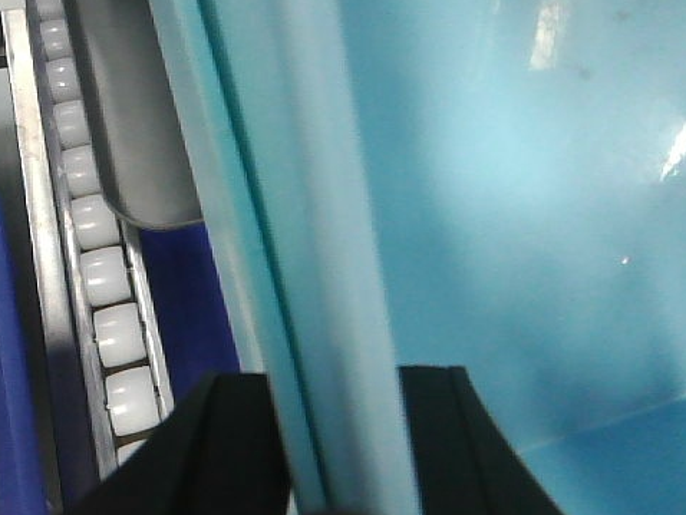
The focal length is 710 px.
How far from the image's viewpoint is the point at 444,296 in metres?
0.220

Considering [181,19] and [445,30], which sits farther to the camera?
[445,30]

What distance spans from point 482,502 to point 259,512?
2.4cm

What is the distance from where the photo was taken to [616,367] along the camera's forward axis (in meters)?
0.231

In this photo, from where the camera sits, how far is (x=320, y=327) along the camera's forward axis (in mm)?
77

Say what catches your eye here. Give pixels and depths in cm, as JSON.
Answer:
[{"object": "held bin", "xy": [510, 187], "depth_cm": 21.4}]

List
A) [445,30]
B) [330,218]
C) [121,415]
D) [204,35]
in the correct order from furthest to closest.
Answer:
[121,415] > [445,30] > [204,35] > [330,218]

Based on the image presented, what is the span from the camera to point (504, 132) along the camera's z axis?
214 mm

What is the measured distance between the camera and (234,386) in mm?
101

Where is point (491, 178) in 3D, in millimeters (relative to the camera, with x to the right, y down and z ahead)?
(44, -24, 214)

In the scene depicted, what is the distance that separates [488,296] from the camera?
220 mm

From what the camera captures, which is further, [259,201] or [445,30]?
[445,30]

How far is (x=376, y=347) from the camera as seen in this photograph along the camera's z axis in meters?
0.073

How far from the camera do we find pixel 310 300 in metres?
0.079

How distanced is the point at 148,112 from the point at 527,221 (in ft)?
0.925

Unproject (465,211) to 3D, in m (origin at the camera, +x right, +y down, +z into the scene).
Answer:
(0.037, -0.014, 0.215)

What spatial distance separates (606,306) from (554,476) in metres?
0.056

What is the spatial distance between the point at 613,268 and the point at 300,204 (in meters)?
0.172
